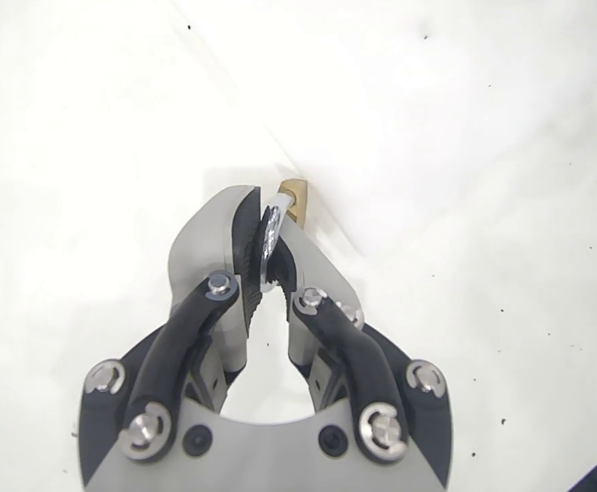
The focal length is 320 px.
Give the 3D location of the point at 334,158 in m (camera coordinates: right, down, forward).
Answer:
(0.018, -0.045, 0.164)

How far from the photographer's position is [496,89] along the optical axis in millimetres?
168

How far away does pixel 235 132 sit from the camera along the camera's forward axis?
156mm

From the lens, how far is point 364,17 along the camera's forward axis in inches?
6.04

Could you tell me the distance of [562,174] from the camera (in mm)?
182

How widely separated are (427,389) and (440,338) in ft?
0.408

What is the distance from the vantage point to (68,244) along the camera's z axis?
0.155m

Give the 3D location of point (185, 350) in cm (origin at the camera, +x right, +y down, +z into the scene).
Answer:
(-2.6, 2.4, 7.3)

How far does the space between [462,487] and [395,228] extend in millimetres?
172

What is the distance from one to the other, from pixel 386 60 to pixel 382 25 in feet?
0.058

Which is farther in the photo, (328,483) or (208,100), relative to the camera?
(208,100)

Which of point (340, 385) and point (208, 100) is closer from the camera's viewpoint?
point (340, 385)

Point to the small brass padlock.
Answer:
[297, 201]

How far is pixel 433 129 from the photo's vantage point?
16.8 centimetres

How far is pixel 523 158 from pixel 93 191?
22.8cm

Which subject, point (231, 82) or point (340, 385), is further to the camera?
point (231, 82)

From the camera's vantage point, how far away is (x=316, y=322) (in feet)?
0.270

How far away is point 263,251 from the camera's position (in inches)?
3.89
